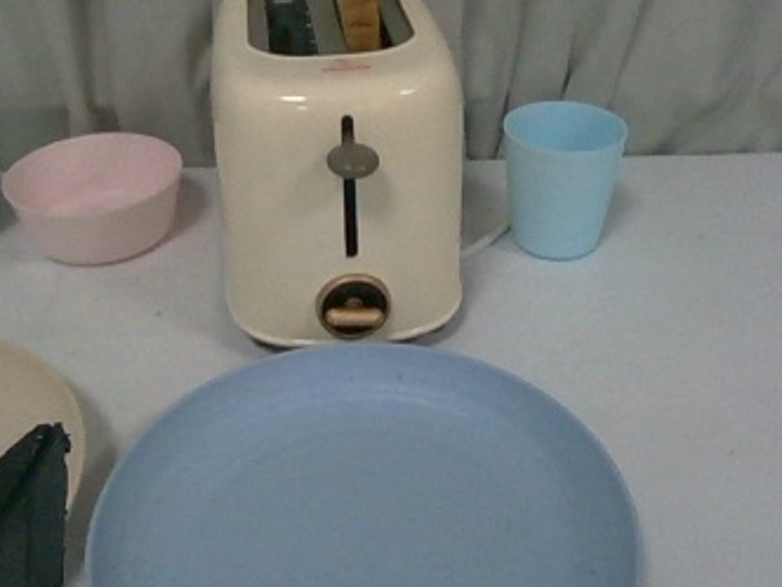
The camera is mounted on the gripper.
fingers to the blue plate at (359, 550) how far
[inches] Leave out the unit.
12.7
